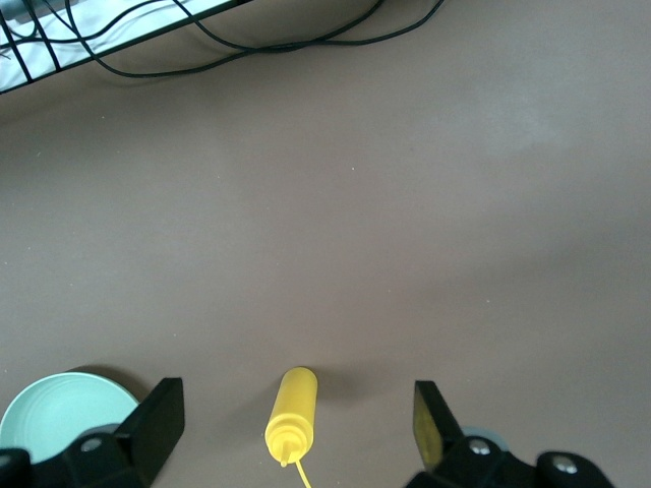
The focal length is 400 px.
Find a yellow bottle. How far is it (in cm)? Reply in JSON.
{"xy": [290, 427], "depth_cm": 37.0}
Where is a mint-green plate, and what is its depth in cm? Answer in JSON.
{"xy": [62, 406], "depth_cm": 51.9}
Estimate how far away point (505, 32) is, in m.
0.494
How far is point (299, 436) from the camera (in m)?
0.370
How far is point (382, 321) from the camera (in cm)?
51.6
